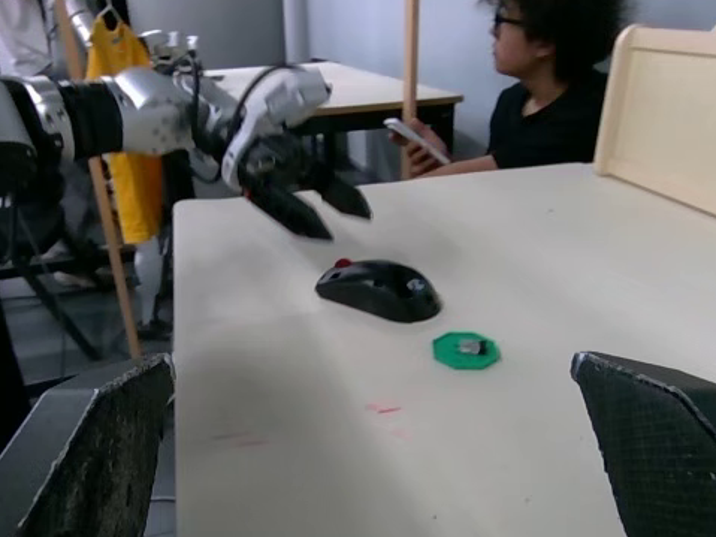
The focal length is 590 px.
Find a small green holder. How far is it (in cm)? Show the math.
Location: (461, 350)
Edge pixels: (434, 351), (498, 351)
Span in pixels = 498 − 434 = 64 px
Physical span ≈ 4.5 cm
Depth = focal length × physical span / span in pixels = 590 × 4.5 / 64 = 41.5 cm
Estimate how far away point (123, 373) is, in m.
0.083
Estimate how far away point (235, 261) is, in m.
0.590
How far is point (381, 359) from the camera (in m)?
0.423
